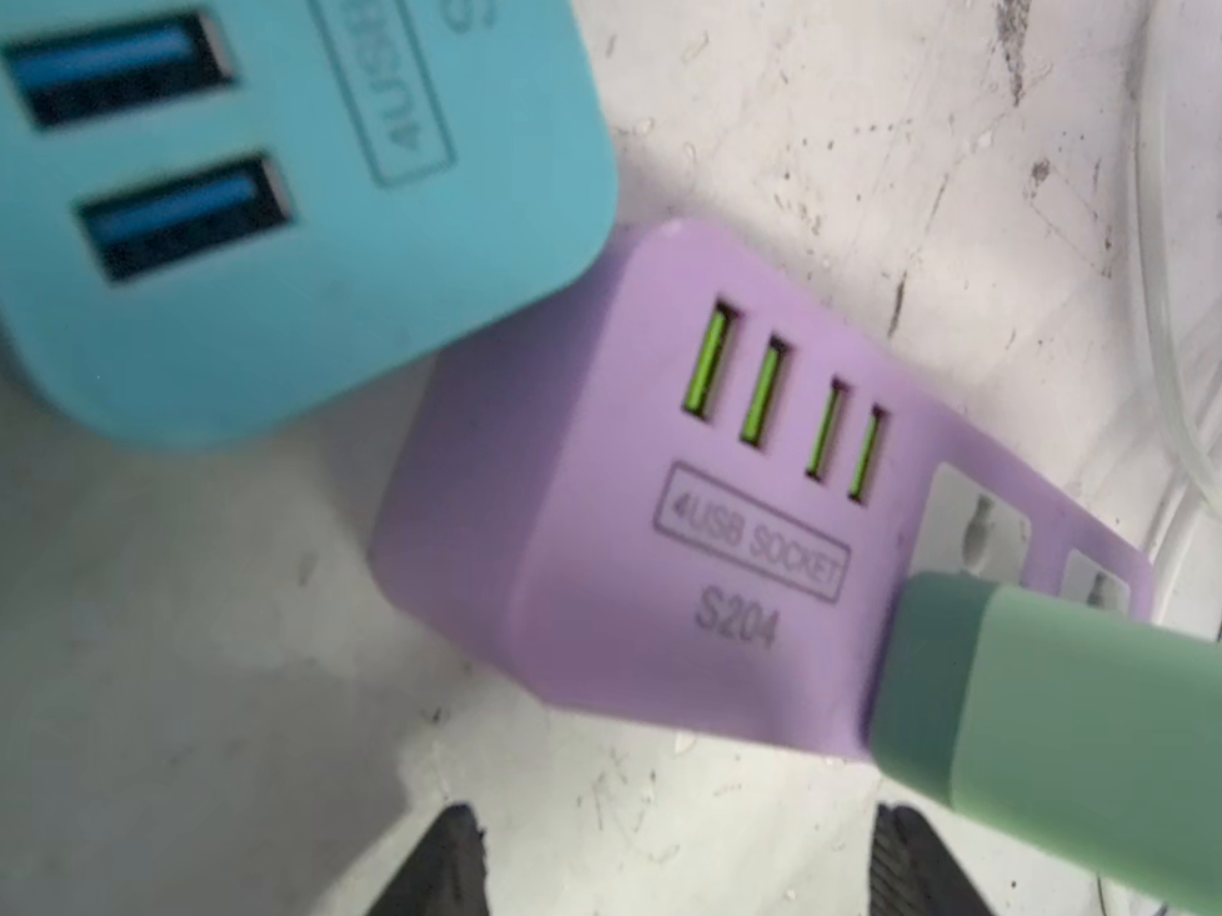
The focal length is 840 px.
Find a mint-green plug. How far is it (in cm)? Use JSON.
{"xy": [1110, 756], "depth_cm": 9.2}
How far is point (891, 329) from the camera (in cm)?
16.5
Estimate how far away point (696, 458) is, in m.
0.09
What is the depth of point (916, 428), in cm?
11.6
